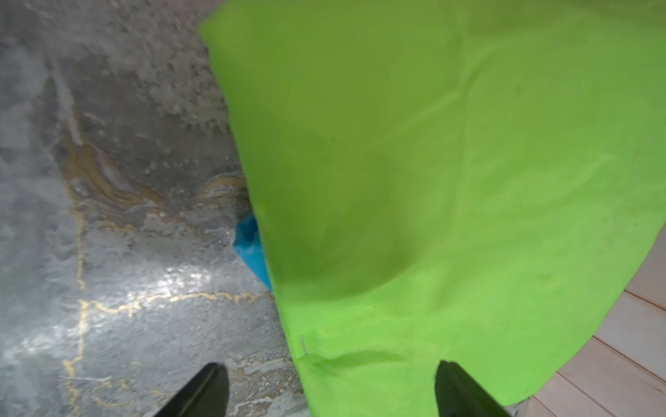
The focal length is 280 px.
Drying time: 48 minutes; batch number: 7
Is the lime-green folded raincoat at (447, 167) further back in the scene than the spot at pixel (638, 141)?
No.
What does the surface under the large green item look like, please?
Grey and marble-like
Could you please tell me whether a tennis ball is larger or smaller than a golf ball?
A tennis ball is larger than a golf ball.
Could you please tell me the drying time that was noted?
The drying time noted is 48 minutes.
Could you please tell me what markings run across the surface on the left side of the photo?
Gold-coloured, vein-like lines
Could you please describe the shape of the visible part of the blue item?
The visible part of the blue item is roughly triangular, with a pointed corner.
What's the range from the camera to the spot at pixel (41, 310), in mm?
~101 mm.
